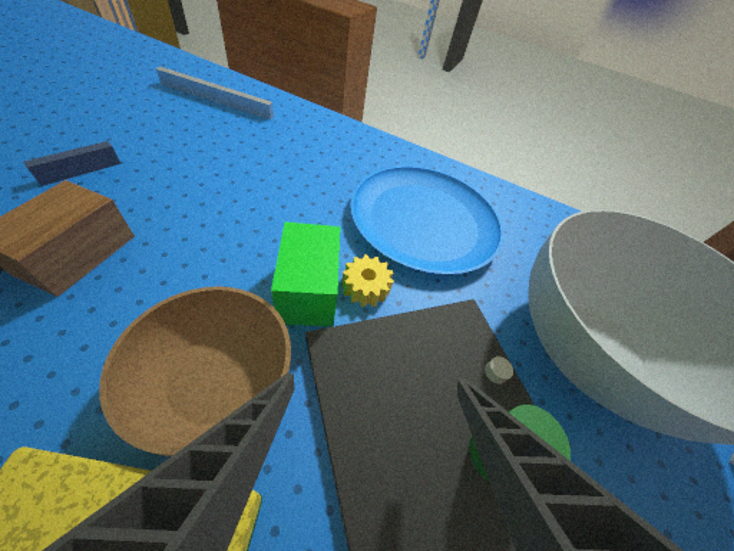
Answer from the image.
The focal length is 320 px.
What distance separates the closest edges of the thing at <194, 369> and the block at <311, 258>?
About 4 millimetres.
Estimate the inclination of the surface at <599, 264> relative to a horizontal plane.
About 54°.
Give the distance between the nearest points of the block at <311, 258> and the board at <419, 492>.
About 4 millimetres.
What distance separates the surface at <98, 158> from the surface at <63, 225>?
About 121 millimetres.
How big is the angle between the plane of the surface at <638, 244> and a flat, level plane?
About 79°.
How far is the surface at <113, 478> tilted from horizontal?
About 0°.
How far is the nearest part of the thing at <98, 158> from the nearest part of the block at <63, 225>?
About 62 millimetres.
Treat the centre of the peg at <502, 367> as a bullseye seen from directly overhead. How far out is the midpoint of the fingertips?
About 95 millimetres.
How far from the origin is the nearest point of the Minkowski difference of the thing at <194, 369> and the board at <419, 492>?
About 17 millimetres.
